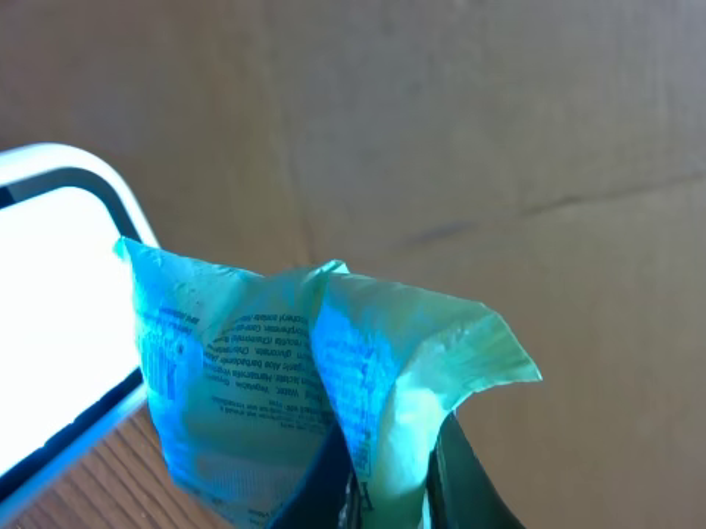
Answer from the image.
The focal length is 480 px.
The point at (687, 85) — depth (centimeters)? From where the picture was taken, the point at (687, 85) is about 18.8 cm away.
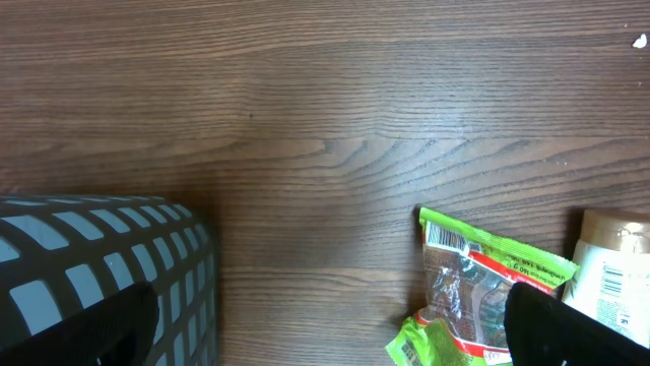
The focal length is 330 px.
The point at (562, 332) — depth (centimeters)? From where the picture was taken, the point at (562, 332) is about 7.0 cm away.
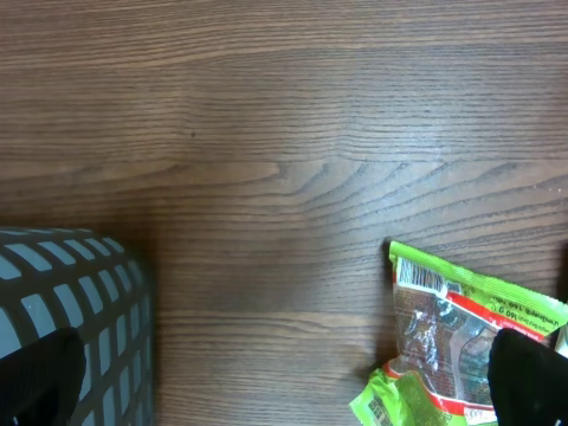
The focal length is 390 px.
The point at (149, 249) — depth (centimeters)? From where the picture was taken, the point at (149, 249) is about 32.6 cm away.
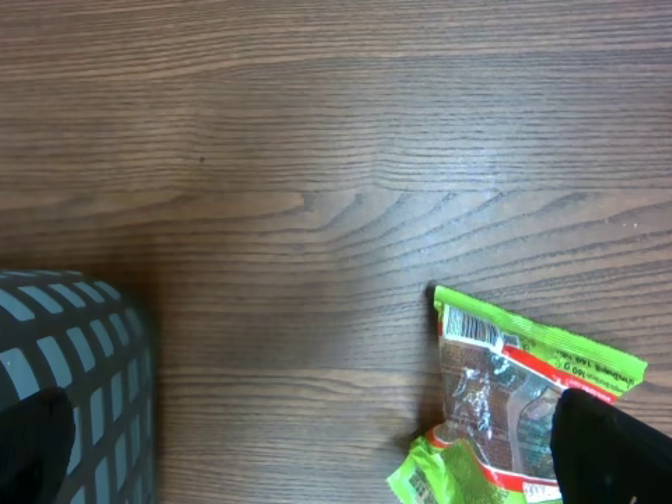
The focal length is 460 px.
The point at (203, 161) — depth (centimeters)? From where the picture was taken, the point at (203, 161) is about 31.1 cm away.
